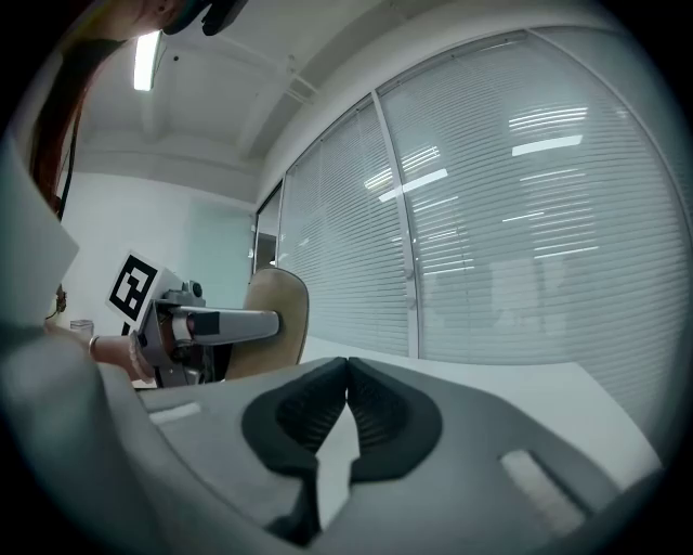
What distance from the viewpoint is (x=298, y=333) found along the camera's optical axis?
167 mm

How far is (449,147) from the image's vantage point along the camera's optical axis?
0.47 metres

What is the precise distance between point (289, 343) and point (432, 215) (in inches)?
23.16

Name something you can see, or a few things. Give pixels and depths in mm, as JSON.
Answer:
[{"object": "case", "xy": [233, 325], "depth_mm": 119}]

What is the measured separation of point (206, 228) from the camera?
67.72 inches

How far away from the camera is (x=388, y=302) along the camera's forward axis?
2.014ft

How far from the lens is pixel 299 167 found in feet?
4.45

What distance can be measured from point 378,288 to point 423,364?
32.6 centimetres

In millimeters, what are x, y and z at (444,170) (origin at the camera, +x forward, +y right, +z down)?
(491, 360, -390)

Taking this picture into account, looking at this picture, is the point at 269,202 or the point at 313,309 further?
the point at 269,202

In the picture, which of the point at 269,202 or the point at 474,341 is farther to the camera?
the point at 269,202

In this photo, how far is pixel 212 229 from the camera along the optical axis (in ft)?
5.86

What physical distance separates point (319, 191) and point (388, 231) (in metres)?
0.67

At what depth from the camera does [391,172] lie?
2.122 feet

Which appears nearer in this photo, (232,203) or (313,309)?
(313,309)

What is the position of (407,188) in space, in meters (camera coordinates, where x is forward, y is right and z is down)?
(0.589, 0.243, -0.354)

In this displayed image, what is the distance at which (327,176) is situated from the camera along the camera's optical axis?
1000 mm

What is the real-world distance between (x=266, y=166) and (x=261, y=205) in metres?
0.76
